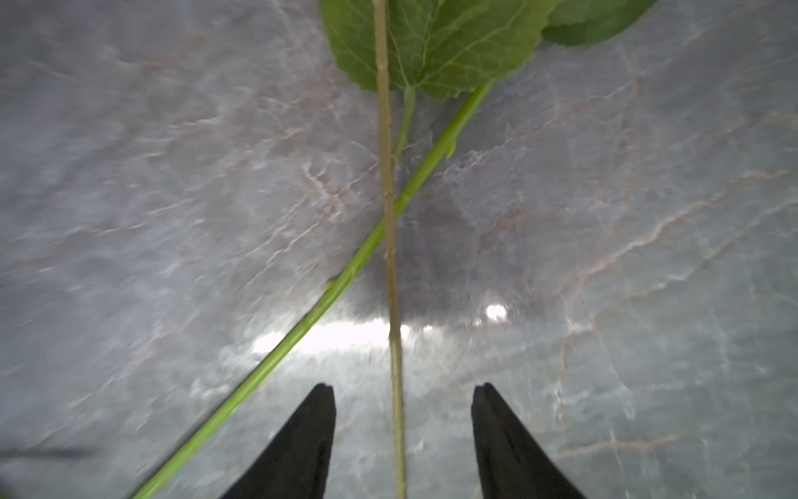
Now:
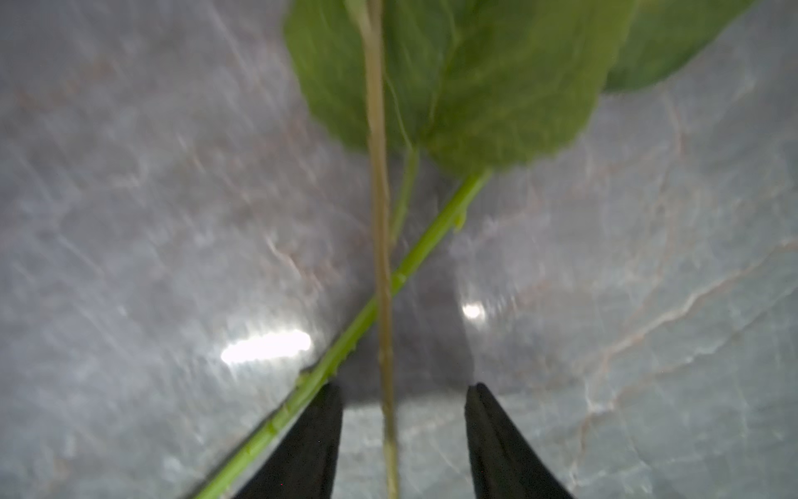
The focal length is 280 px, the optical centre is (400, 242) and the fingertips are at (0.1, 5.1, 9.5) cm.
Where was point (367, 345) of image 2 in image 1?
[379, 256]
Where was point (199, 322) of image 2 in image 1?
[251, 232]
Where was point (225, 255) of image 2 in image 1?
[273, 178]
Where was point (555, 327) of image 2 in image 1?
[534, 248]
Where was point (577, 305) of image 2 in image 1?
[553, 228]
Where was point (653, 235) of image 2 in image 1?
[618, 166]
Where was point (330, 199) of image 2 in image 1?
[350, 134]
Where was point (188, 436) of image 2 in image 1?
[240, 329]
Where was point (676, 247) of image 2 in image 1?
[640, 178]
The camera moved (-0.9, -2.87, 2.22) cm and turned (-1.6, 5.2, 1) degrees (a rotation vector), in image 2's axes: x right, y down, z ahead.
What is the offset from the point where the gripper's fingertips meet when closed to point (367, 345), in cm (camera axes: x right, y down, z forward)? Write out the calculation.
Same point in image 1: (379, 256)
Lens distortion: small
With the camera's turn undone = (379, 256) rotated by (1.6, -5.2, -1) degrees = (353, 249)
Parallax in y = 249 - 345 = -96 px
Pixels from centre = 249 - 242 = 7 px
Depth = (focal length · move down - pixels from centre · move ahead) / parallax = (280 · (-2.87) - 7 · 2.22) / (-96) = (-803.6 - 15.54) / (-96) = -819.14 / (-96) = 8.5 cm
Right of the camera ≈ -1.0 cm
Down from the camera ≈ 2.9 cm
Offset = (right, down, depth) - fingertips = (-1.0, 2.9, 8.5) - (0.1, 5.1, 9.5) = (-1.1, -2.2, -1.0) cm
Is that point where the fingertips would close? no
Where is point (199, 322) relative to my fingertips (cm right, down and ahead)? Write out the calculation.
Same point in image 1: (251, 232)
Lens distortion: small
With the camera's turn undone = (251, 232) rotated by (1.6, -5.2, -1) degrees = (216, 226)
Parallax in y = 226 - 322 = -96 px
Pixels from centre = 226 - 242 = -16 px
Depth = (focal length · move down - pixels from centre · move ahead) / parallax = (280 · (-2.87) - (-16) · 2.22) / (-96) = (-803.6 - (-35.52)) / (-96) = -768.08 / (-96) = 8.0 cm
Right of the camera ≈ -5.8 cm
Down from the camera ≈ 2.1 cm
Offset = (right, down, depth) - fingertips = (-5.8, 2.1, 8.0) - (0.1, 5.1, 9.5) = (-5.9, -3.0, -1.5) cm
Is that point where the fingertips would close? no
